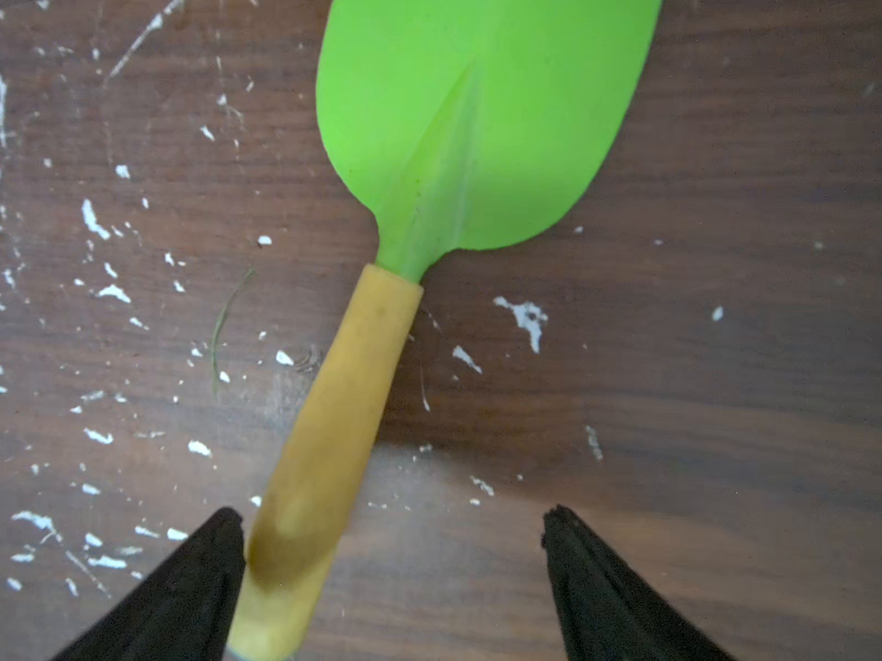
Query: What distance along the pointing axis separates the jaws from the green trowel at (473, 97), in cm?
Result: 4.7 cm
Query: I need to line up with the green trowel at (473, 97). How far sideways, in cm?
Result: Right 2.1 cm
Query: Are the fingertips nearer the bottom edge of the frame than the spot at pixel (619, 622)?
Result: No
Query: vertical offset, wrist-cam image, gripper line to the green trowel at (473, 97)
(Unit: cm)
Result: Up 9.4 cm
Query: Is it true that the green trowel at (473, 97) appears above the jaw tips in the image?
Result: Yes
